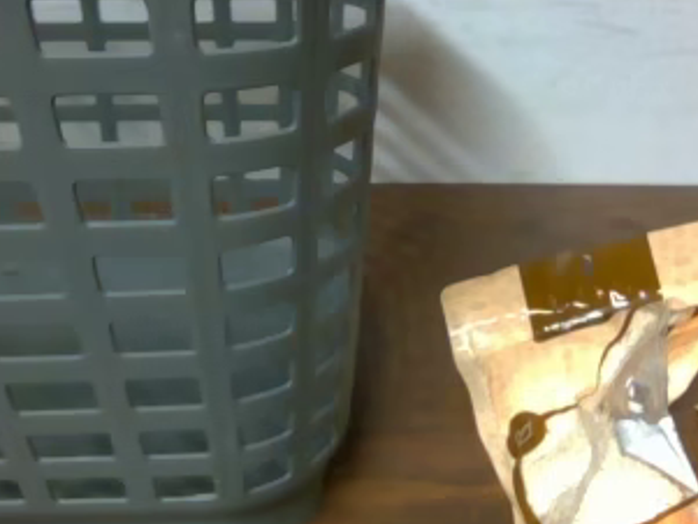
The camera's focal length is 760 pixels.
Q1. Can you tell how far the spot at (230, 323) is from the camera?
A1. 23.5 cm

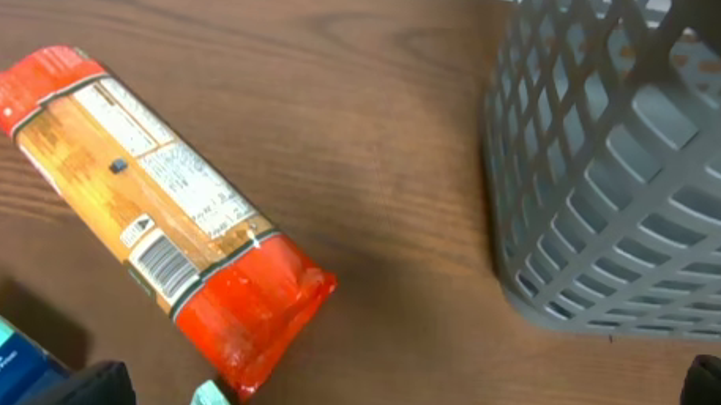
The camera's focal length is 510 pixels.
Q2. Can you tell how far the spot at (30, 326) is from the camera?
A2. 31.4 cm

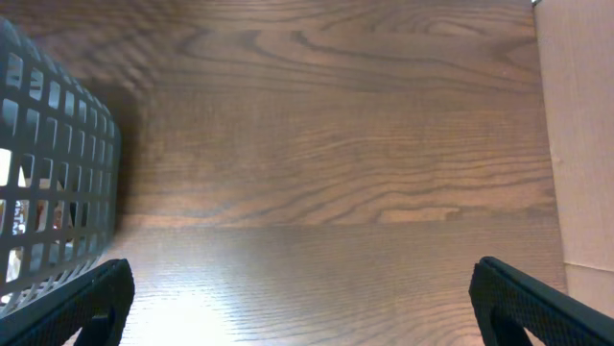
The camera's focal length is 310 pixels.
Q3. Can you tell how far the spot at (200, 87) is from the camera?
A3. 45.0 cm

